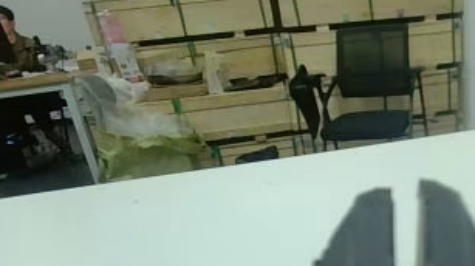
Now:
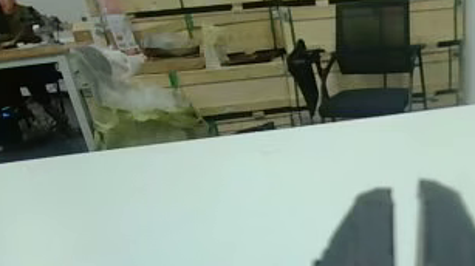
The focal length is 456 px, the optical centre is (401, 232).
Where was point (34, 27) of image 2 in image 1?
[39, 56]
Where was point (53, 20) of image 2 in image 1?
[58, 49]
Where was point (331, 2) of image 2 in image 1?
[332, 28]
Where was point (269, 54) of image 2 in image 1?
[271, 80]
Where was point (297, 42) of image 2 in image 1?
[299, 67]
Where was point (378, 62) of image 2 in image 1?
[378, 85]
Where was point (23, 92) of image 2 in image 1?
[28, 119]
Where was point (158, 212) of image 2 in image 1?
[163, 245]
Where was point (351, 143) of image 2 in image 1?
[355, 170]
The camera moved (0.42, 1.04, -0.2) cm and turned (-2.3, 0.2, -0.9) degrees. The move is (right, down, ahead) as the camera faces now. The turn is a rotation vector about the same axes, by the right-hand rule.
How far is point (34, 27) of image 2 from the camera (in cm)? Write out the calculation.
In image 1: (39, 56)
Lens distortion: small
Corrected for the turn = (39, 56) rotated by (2.3, -0.2, 0.9) degrees = (33, 28)
Shift in x = 33 - 34 = -1 px, too small to triangulate
Depth ≈ 305.6 cm
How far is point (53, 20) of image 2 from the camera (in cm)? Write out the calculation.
In image 1: (58, 49)
Lens distortion: small
Corrected for the turn = (58, 49) rotated by (2.3, -0.2, 0.9) degrees = (53, 21)
Shift in y = 21 - 20 = 1 px, too small to triangulate
Depth ≈ 310.1 cm
